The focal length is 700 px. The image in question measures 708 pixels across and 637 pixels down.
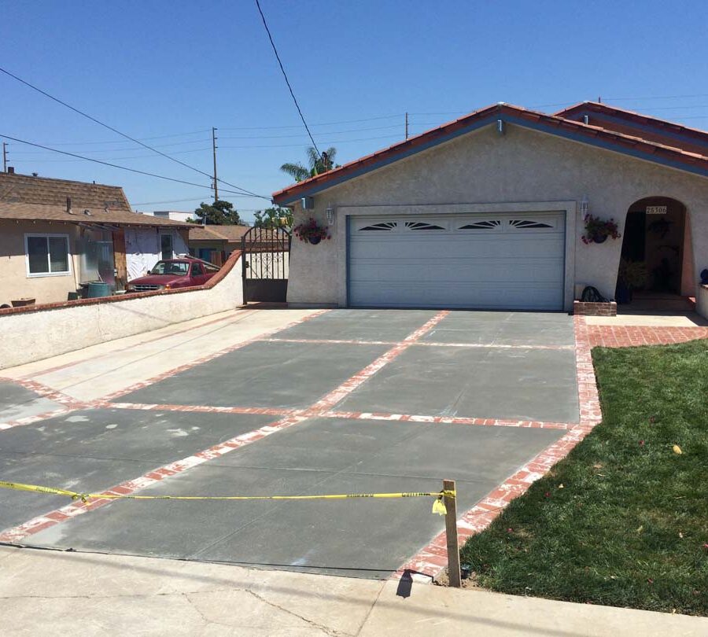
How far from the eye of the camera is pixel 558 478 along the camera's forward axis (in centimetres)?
608

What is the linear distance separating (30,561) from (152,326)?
1148cm

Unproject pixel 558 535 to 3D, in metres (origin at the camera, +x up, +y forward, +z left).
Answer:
(-1.56, 5.01, -1.47)

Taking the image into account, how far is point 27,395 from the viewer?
10.5 meters

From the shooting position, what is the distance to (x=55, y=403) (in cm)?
992

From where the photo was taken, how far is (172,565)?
4926mm

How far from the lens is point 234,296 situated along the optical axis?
19.7 meters

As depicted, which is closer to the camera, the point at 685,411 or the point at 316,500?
the point at 316,500

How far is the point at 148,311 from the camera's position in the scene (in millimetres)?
16094

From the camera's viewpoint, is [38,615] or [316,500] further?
[316,500]

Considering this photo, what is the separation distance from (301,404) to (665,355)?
214 inches

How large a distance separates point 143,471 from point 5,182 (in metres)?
20.9

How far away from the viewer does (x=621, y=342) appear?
39.3 feet

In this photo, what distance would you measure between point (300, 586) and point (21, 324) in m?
10.2

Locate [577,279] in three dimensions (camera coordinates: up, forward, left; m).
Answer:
(0.91, 16.22, -5.19)

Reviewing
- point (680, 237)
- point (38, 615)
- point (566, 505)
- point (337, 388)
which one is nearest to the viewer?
point (38, 615)

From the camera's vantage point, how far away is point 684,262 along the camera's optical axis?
56.6 feet

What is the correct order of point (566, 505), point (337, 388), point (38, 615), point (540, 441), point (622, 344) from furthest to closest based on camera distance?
point (622, 344) > point (337, 388) > point (540, 441) > point (566, 505) > point (38, 615)

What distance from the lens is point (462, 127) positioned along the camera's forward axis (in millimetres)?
16109

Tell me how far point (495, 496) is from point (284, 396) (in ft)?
14.5

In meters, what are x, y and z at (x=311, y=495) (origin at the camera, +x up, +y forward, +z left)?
(-1.55, 6.11, 0.38)

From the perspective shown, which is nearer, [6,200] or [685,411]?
[685,411]

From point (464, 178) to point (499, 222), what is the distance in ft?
4.46
